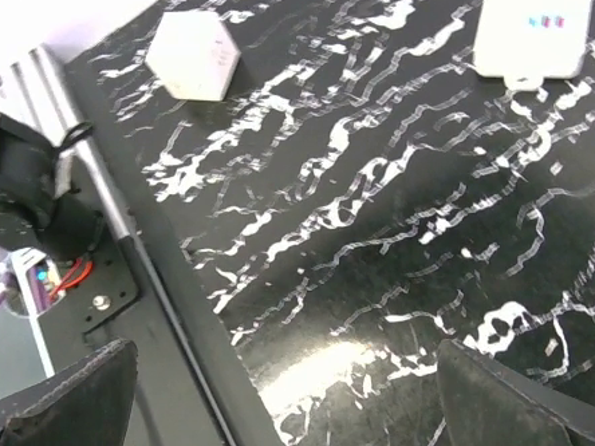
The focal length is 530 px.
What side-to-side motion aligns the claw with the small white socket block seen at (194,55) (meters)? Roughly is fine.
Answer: 0.09 meters left
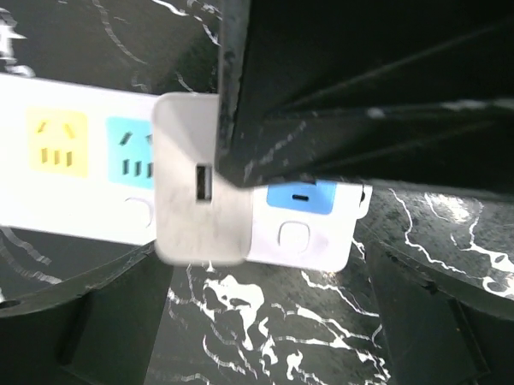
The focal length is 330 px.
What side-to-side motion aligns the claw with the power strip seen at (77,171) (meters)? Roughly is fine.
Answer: 0.10 meters left
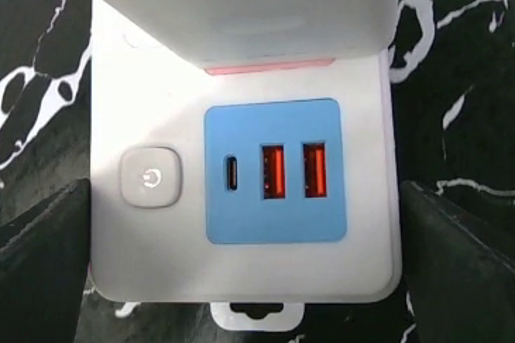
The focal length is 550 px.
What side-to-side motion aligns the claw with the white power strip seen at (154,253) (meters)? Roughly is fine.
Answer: 0.02 meters left
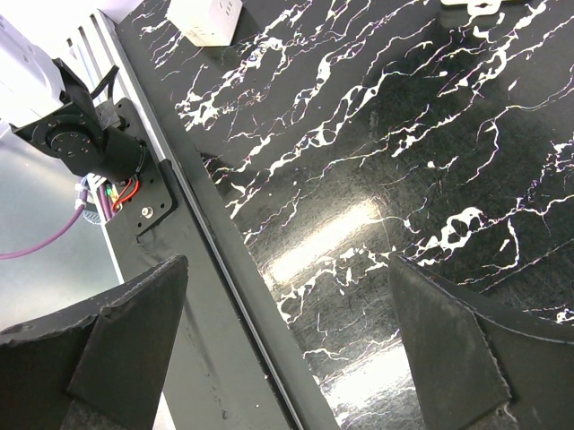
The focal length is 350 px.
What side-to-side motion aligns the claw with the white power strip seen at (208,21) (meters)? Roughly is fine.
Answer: 0.09 meters left
